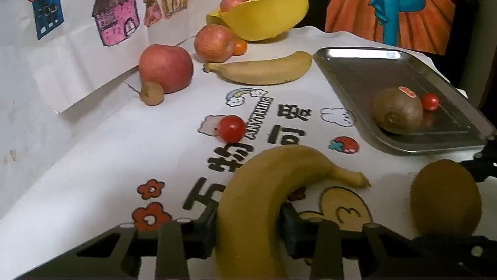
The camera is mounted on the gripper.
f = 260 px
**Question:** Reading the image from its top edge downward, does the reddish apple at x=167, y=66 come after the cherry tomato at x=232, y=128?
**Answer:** No.

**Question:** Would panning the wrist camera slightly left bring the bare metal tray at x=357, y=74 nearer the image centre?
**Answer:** No.

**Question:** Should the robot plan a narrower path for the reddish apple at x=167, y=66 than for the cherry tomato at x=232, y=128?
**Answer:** No.

